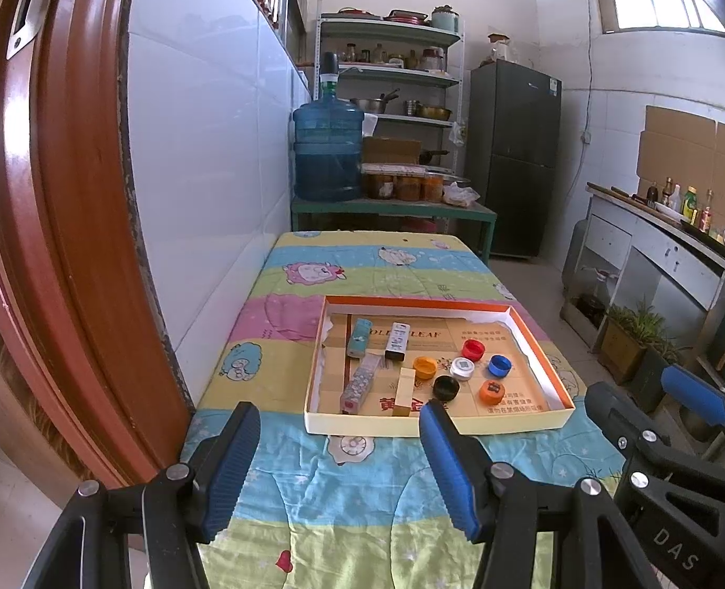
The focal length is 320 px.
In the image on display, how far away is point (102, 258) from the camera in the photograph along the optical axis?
166mm

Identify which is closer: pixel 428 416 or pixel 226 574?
pixel 428 416

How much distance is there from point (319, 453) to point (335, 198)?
102.4cm

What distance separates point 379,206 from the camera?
1163mm

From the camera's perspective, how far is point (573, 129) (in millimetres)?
1795

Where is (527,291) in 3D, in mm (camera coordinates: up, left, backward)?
(36, -1036, -1841)

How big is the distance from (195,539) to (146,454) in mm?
230

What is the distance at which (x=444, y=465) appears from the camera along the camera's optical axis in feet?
0.285

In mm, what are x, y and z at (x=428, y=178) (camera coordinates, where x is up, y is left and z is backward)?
(462, -265, -1213)

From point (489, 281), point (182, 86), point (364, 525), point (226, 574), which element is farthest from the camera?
point (489, 281)

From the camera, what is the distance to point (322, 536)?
199 millimetres

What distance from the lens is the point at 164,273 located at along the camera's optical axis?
0.827ft

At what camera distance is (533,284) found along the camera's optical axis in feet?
6.364

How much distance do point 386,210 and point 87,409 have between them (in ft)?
3.660

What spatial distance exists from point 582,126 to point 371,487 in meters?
2.574

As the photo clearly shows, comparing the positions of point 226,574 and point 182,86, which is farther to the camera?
point 182,86

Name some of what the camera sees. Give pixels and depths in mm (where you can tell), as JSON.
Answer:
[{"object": "shallow cardboard box lid", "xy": [397, 426], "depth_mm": 284}, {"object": "dark fridge", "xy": [516, 156], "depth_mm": 1905}, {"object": "blue water jug", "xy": [327, 151]}]

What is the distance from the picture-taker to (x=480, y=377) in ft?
1.229
